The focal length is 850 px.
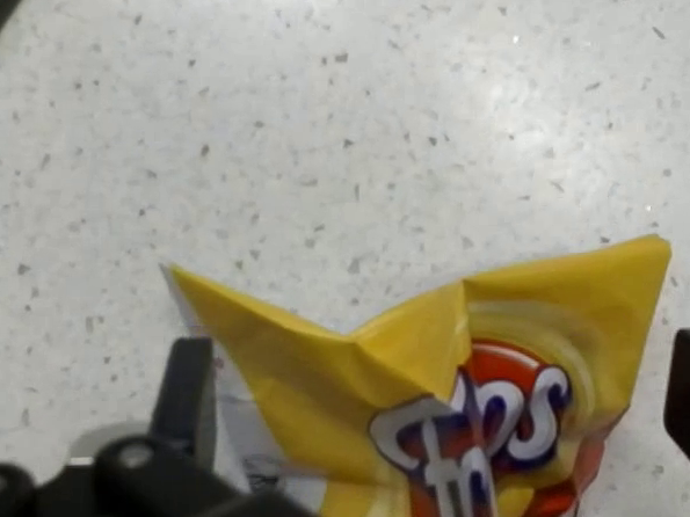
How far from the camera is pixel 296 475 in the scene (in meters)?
0.189

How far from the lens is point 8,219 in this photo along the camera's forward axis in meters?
0.210

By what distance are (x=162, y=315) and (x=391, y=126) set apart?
7.7 cm

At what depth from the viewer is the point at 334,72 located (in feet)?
0.728

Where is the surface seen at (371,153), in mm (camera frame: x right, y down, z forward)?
(7, -27, 223)

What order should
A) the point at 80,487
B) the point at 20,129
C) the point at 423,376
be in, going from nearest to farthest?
the point at 80,487, the point at 423,376, the point at 20,129

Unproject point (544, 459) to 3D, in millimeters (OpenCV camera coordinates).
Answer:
(43, 44, 189)

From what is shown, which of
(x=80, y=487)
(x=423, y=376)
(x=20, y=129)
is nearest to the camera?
(x=80, y=487)

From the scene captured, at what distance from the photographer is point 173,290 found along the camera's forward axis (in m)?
0.207

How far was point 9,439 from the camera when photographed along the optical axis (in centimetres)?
20.9

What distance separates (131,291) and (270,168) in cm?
4.8

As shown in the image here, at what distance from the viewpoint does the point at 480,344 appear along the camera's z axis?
18.4 cm

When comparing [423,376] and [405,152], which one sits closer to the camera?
[423,376]

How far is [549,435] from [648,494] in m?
0.059

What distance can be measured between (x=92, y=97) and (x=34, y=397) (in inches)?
3.05

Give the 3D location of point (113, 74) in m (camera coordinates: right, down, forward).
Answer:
(-0.059, -0.047, 0.214)

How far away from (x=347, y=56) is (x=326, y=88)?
0.033 ft

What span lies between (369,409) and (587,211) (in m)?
0.089

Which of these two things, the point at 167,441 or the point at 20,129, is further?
the point at 20,129

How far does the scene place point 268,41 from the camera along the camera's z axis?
0.721 feet

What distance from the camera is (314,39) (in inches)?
8.71

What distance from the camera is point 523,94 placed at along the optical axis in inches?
8.98

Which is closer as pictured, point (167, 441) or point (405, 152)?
point (167, 441)
